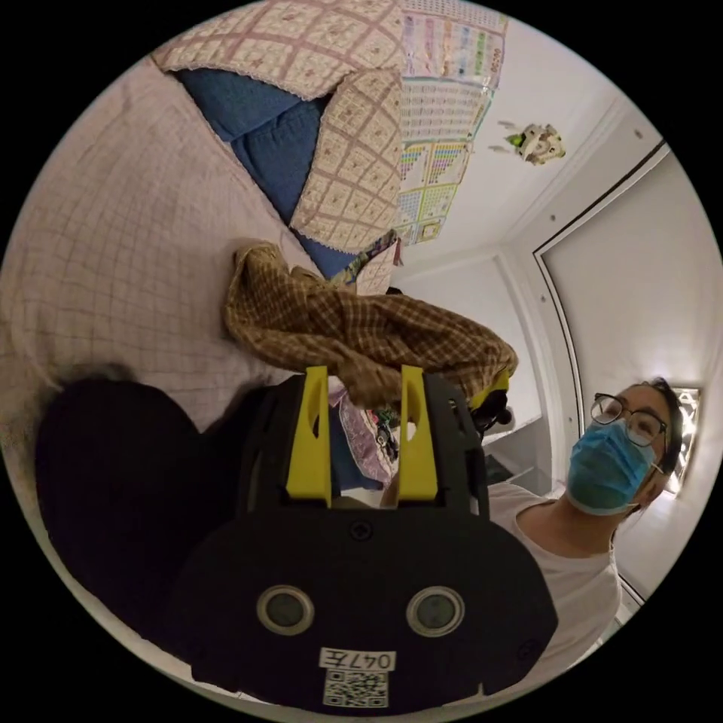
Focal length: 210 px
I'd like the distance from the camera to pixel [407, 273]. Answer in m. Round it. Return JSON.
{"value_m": 3.4}

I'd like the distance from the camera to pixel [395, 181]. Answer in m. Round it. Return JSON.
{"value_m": 1.0}

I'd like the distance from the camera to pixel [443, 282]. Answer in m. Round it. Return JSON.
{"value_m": 3.4}

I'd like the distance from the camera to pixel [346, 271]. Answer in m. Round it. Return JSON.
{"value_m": 1.8}

